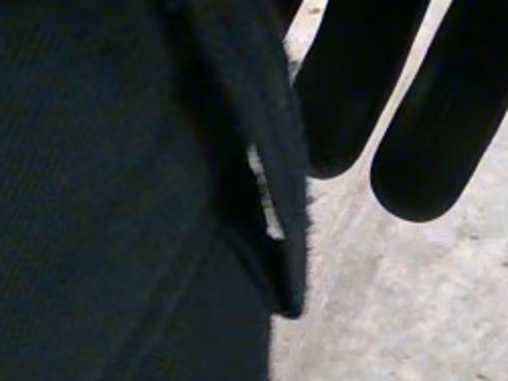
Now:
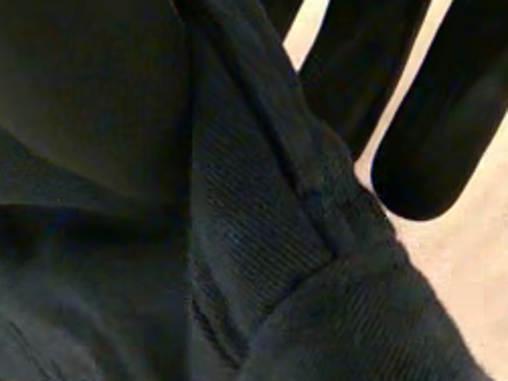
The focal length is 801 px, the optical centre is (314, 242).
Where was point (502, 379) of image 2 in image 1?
out of view
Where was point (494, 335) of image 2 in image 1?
out of view
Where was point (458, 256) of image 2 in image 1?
out of view
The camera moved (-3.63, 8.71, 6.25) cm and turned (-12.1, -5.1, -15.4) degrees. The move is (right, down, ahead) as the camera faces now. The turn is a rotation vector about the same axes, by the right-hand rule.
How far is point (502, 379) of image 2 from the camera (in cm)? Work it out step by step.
Same point in image 1: out of view, so can't triangulate
Estimated depth ≈ 57.7 cm
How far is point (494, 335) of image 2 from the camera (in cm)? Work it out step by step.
Same point in image 1: out of view, so can't triangulate
Estimated depth ≈ 58.4 cm
